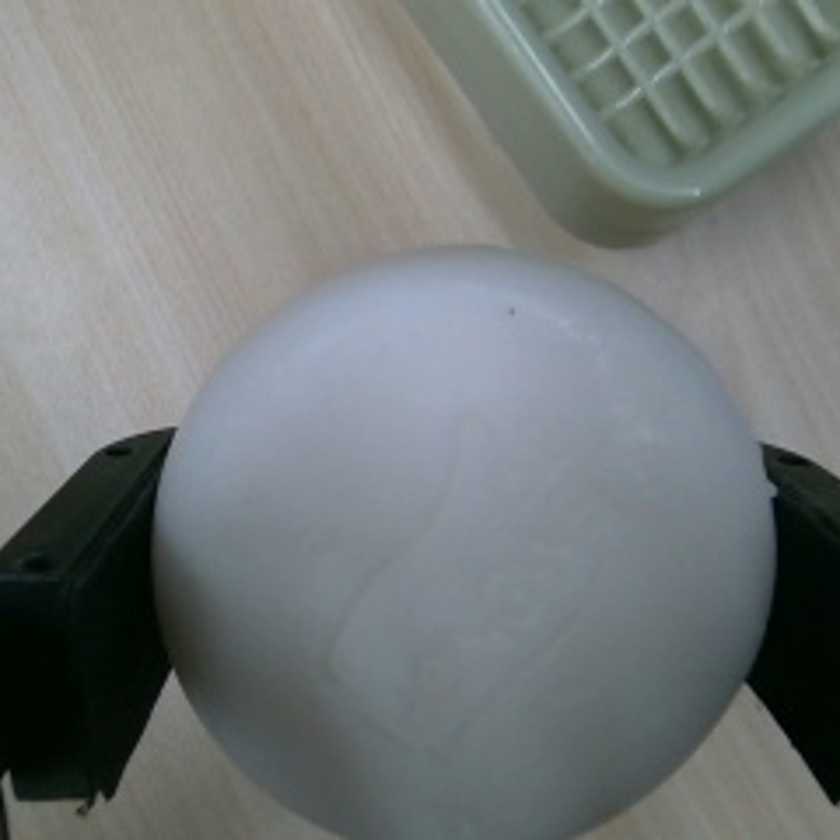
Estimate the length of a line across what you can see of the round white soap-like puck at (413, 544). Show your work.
True size ≈ 6.1 cm
Edge pixels: (155, 544), (771, 544)
Apparent size = 771 - 155 = 616 px
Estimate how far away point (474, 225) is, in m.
0.173
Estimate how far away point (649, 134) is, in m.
0.164
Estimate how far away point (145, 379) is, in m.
0.178
